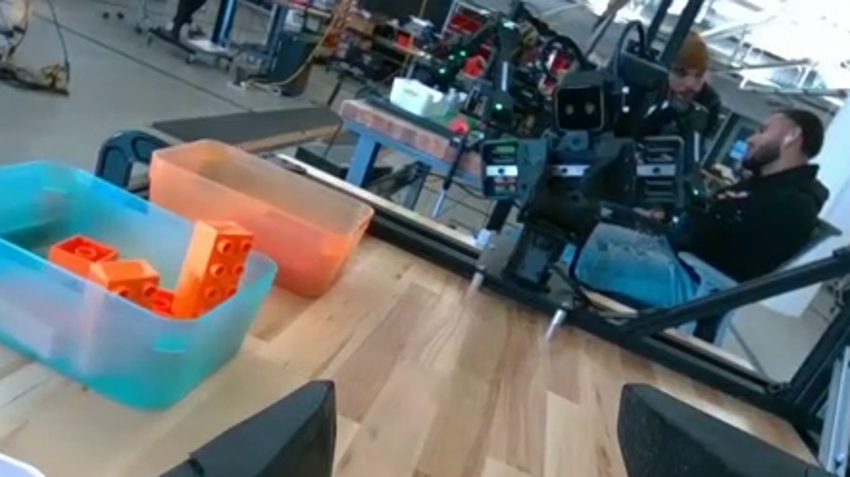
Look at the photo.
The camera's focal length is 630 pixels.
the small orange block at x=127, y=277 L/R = Left
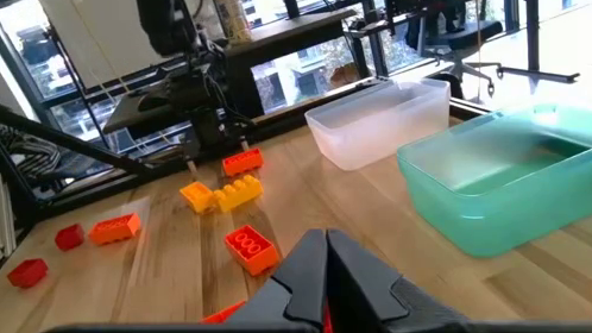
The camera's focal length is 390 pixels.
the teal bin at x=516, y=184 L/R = Right
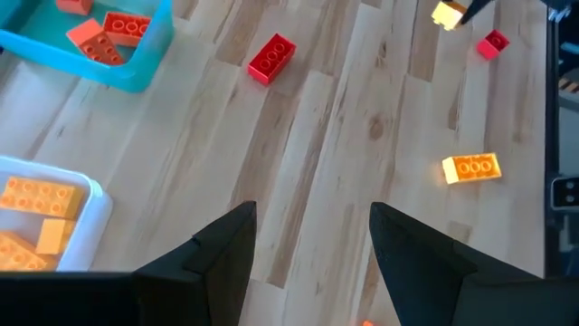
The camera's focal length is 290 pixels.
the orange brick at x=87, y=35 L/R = Left
